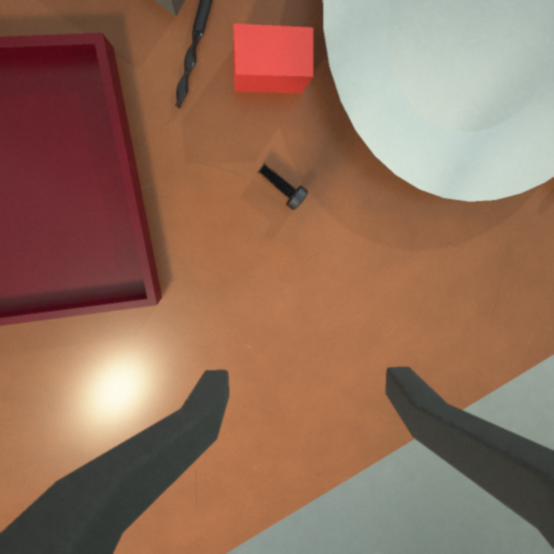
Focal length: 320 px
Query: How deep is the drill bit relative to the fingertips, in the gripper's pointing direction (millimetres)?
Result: 75
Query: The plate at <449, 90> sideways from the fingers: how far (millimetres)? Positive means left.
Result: -95
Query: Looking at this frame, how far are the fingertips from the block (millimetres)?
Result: 156
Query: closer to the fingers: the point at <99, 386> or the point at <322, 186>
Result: point at <322, 186>
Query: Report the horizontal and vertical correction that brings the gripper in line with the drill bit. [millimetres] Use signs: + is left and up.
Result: (+58, +154)
